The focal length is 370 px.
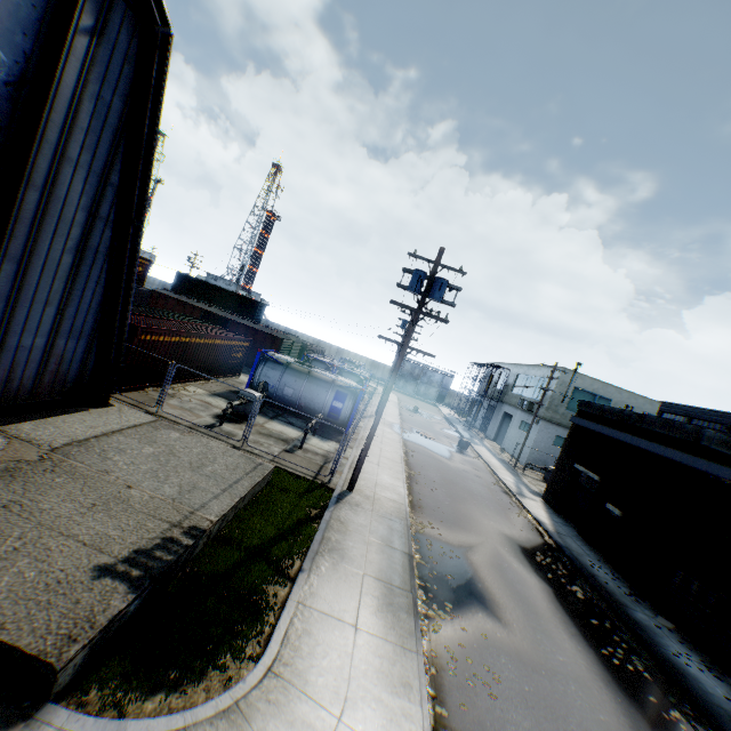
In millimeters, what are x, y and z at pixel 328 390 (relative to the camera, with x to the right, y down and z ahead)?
(-2247, 1487, 22125)

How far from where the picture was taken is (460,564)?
12172mm

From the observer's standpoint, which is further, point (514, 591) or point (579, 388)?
point (579, 388)

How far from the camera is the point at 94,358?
37.8 ft

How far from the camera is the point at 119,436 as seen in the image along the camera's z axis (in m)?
10.7

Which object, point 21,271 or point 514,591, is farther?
point 514,591

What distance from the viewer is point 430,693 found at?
6.87 metres

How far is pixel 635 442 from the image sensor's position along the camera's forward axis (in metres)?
16.1

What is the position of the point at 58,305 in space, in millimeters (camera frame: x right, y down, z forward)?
(-8155, -1594, 9719)

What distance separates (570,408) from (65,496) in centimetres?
3648

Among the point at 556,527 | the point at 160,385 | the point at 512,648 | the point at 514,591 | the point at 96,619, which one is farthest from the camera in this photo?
the point at 556,527

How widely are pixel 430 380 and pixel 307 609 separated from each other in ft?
207

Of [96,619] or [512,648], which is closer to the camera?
[96,619]

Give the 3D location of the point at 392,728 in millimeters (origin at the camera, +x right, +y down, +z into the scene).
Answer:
(425, 5748, 5793)

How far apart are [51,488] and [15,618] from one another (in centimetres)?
334

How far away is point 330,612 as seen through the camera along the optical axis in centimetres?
770

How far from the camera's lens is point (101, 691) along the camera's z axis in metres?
5.01

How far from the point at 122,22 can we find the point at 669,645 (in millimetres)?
23126

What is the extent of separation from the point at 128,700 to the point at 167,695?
0.48 metres

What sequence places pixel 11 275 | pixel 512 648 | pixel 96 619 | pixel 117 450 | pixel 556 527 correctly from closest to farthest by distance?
pixel 96 619
pixel 11 275
pixel 512 648
pixel 117 450
pixel 556 527

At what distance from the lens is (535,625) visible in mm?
10336

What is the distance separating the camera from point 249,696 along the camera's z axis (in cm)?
548

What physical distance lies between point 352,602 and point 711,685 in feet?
35.4
